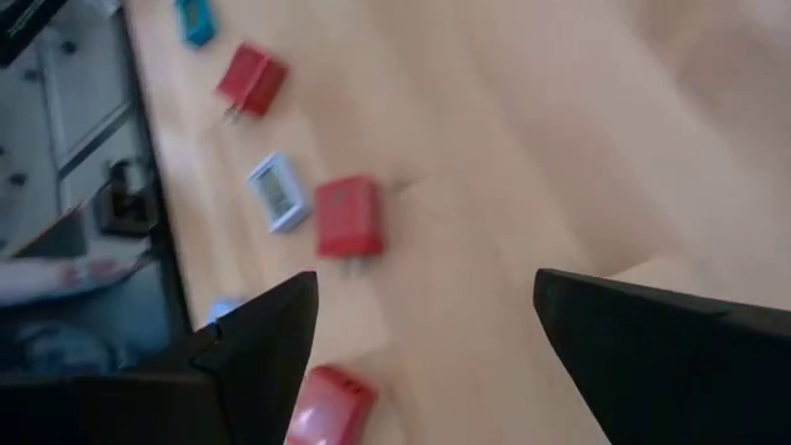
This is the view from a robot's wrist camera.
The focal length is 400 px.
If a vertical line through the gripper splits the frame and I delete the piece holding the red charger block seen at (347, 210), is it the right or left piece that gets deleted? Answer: left
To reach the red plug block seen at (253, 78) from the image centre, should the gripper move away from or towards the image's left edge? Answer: towards
